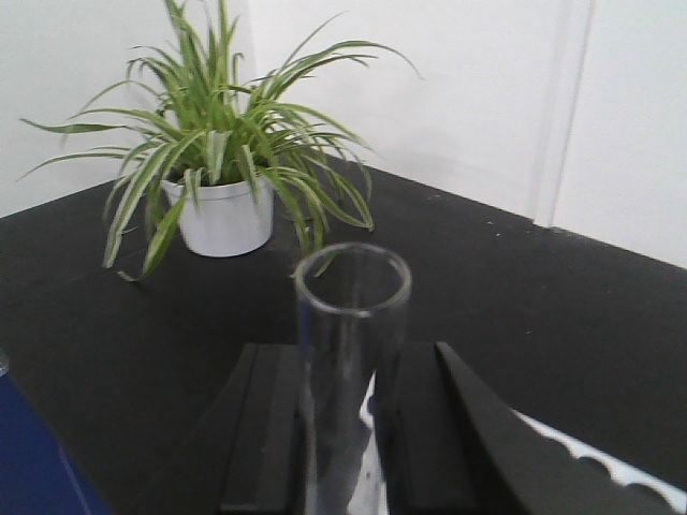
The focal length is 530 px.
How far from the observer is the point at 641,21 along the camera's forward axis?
0.69m

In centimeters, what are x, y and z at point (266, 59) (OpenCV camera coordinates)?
(-17.9, -41.0, 120.6)

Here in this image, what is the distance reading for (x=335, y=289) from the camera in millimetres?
102

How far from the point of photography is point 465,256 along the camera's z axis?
81.3 cm

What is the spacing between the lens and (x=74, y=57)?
934 millimetres

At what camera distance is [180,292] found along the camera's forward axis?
73.3cm

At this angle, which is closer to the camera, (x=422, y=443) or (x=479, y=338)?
(x=422, y=443)

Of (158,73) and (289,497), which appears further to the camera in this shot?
(158,73)

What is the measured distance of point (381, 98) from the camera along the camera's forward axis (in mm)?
1027

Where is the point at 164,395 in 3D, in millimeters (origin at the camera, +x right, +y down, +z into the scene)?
(-195, 168, 574)

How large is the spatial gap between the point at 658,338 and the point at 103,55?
98.9 cm

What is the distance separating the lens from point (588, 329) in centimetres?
66.6

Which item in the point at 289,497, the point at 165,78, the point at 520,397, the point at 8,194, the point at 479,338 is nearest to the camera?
the point at 289,497

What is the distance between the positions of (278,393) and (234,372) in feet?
0.04

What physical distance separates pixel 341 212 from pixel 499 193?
0.28 m

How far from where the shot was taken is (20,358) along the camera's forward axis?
0.63m

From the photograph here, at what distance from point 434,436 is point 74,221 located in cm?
96.1

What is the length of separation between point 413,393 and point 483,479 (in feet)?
0.09

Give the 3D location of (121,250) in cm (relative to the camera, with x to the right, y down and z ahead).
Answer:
(-34.9, 1.6, 83.0)

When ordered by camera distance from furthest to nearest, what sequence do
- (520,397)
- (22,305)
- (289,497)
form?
(22,305), (520,397), (289,497)

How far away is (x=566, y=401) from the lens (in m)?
0.57

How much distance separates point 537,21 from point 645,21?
0.475ft

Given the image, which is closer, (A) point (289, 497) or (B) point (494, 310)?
(A) point (289, 497)
